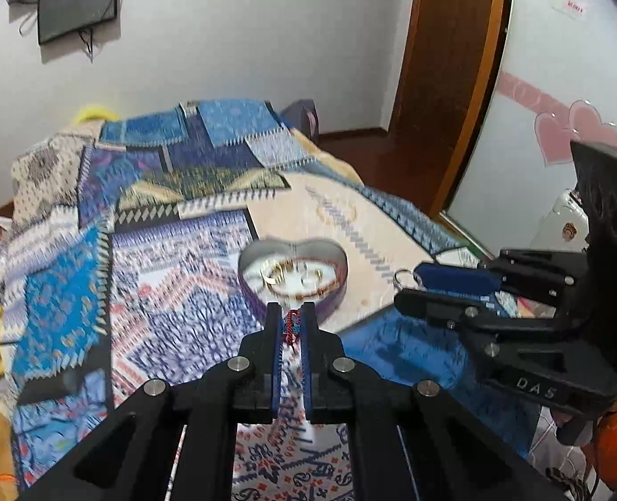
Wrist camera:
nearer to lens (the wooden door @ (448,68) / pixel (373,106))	The wooden door @ (448,68)
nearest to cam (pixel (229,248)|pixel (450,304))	Pixel (450,304)
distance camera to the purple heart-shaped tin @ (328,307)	23cm
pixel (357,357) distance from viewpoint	21cm
